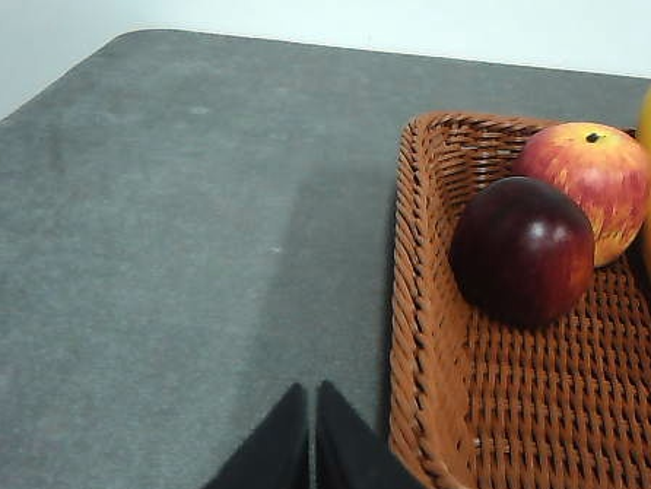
the spot at pixel (416, 105) depth: 0.578 m
the spot at pixel (318, 225) camera distance: 0.389 m
the spot at pixel (374, 393) depth: 0.277 m
nearer of the spot at pixel (530, 16) and the spot at pixel (459, 294): The spot at pixel (459, 294)
